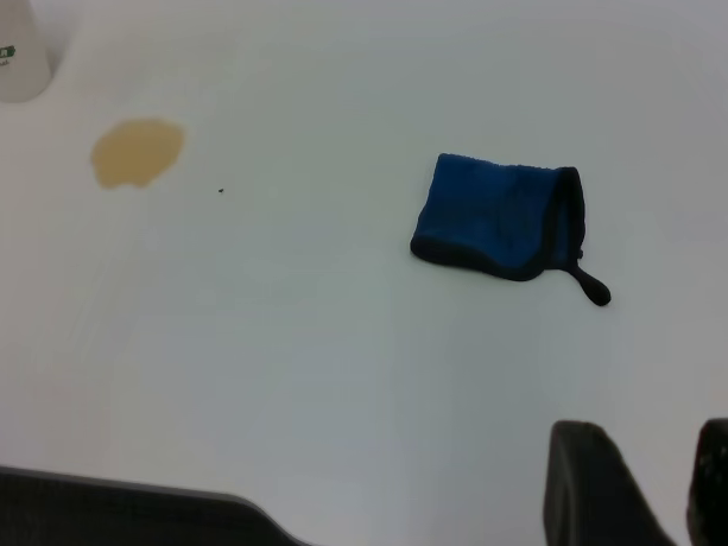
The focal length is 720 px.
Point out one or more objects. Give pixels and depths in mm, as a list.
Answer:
- blue rag (498, 215): 576 mm
- tea stain (135, 151): 621 mm

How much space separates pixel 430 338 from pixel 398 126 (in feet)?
0.69

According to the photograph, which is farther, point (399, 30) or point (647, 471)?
point (399, 30)

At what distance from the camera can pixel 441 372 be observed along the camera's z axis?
512mm

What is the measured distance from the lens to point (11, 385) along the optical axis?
507mm

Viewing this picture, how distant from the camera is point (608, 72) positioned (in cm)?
67.4

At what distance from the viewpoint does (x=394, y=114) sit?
0.65m

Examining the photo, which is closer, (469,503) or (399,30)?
(469,503)

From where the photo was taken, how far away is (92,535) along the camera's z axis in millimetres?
451

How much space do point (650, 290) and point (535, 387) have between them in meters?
0.12

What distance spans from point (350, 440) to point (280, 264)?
0.500 feet

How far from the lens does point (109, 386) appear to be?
0.51 m

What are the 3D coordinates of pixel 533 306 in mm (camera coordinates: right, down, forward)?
(127, 25, 541)

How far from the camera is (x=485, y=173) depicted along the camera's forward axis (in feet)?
1.97

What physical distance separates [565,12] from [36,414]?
0.59 meters

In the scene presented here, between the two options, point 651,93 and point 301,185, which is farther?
point 651,93

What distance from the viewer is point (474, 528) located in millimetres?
455

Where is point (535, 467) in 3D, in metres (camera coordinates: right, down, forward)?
(0.112, 0.127, 0.476)
